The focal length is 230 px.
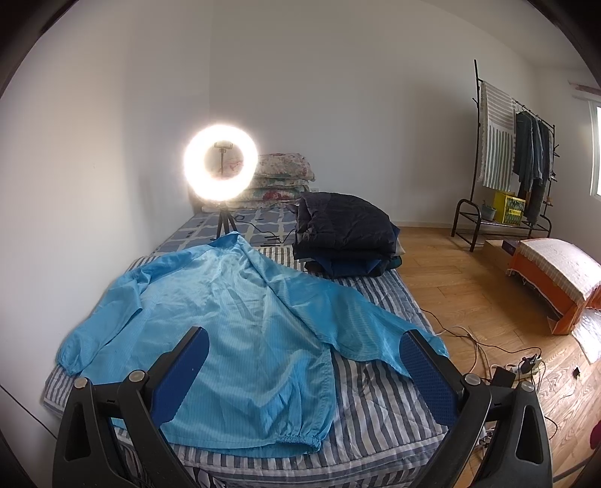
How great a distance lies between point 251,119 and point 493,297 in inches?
86.27

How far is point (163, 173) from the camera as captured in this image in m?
1.07

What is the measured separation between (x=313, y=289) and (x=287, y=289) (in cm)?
7.2

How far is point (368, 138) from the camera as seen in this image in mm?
1722

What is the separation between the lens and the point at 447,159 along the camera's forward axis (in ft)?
5.81

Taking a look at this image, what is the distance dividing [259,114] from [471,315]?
2022mm

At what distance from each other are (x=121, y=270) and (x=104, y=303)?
241 millimetres

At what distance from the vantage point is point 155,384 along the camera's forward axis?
0.06 metres

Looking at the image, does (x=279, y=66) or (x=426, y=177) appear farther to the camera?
(x=426, y=177)

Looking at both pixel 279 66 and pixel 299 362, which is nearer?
pixel 299 362

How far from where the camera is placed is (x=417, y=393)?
13.33 inches

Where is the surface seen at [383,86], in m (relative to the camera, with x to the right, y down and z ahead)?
(0.700, -1.436, 1.490)

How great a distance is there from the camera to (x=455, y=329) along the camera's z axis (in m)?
0.88

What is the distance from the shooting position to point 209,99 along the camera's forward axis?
150.5 centimetres

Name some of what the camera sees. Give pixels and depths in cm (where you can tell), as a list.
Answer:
- large light-blue jacket (232, 319): 54.7 cm
- lit ring light (221, 168)
- orange stool (556, 278)
- clothes rack (515, 150)
- striped bed (376, 405): 33.3 cm

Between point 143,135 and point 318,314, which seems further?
point 143,135

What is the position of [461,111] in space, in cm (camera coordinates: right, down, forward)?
(154.9, -140.1, 150.9)

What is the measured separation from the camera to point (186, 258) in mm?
797
